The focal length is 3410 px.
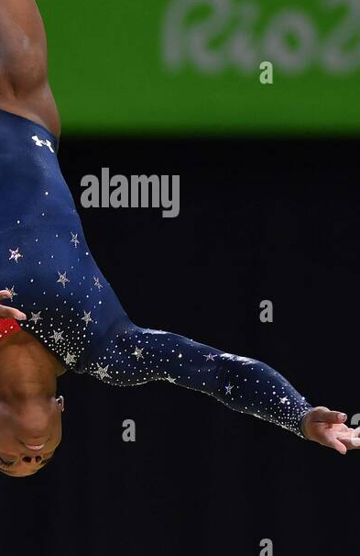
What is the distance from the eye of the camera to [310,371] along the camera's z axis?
1078cm

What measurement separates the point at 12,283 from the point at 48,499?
154 inches

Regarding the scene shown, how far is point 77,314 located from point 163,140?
4083mm

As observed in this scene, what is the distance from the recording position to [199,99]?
1074 cm

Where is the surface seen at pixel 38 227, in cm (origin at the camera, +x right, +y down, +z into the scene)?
(-29, -10, 703)

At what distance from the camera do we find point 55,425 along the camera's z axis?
7302 mm

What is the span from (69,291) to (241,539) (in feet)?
12.7

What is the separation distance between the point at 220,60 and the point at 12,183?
12.1ft

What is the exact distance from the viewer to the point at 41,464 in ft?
24.4

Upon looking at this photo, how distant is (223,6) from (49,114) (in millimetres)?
3272

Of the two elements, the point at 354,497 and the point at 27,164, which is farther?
the point at 354,497

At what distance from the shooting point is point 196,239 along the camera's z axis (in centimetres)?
1096

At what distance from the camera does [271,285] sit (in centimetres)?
1090

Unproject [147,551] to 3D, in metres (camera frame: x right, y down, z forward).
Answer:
(-0.10, 0.86, 10.75)

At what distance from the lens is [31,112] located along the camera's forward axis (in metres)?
7.41

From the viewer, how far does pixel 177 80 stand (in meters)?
10.7

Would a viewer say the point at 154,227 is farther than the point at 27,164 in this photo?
Yes

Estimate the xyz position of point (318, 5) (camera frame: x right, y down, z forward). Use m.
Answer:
(0.43, -0.85, 10.69)

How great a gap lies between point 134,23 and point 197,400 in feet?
3.98

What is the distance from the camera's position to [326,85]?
1076 cm
